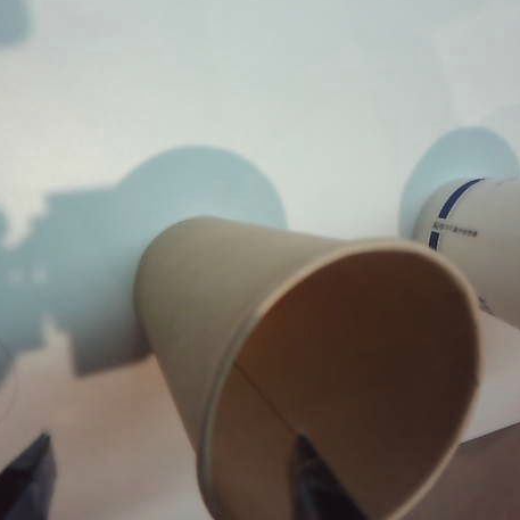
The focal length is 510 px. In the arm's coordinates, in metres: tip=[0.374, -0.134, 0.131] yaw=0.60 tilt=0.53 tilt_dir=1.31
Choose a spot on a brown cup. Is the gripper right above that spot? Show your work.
Brown cup: at (304, 373)
Spot straight below the gripper: (86, 312)
Error right in the image ≈ 0.065 m
Error up in the image ≈ -0.017 m
Image right, in the arm's axes = (cos(yaw), sin(yaw)) = (cos(0.60), sin(0.60)) = (0.825, 0.565)
Image up, in the arm's axes = (-sin(yaw), cos(yaw)) = (-0.565, 0.825)
Move = error right * image right + error up * image up = 0.065 * (0.825, 0.565) + (-0.017) * (-0.565, 0.825) = (0.063, 0.023) m
Goal = tip + move = (0.374, -0.134) + (0.063, 0.023) = (0.437, -0.111) m
Distance to move = sqrt(0.063^2 + 0.023^2) = 0.067 m
Lined up (within 0.02 m)? 0.067 >= 0.02, so no
